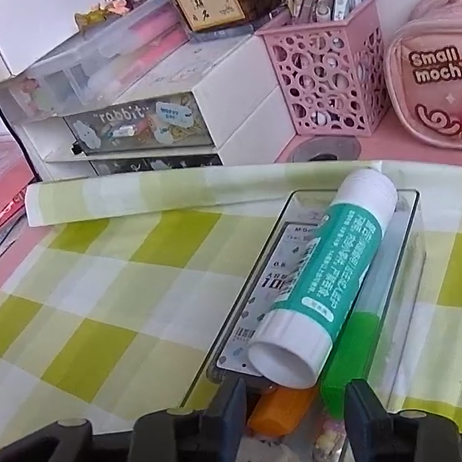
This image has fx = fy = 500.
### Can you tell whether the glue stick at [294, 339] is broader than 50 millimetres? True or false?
false

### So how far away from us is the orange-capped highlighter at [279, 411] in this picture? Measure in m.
about 0.193 metres

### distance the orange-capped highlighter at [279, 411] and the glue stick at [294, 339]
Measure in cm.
about 3.5 centimetres

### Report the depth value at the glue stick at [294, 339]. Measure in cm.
about 17.9 centimetres

